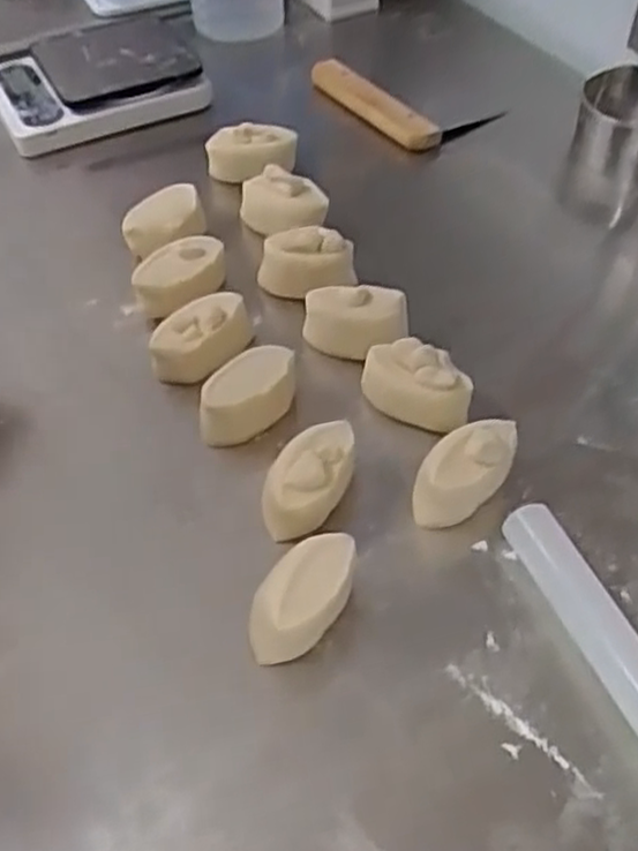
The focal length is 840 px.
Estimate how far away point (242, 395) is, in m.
0.480
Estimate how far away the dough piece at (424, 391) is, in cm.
50.0
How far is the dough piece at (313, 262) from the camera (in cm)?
56.8
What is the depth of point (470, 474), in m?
0.439
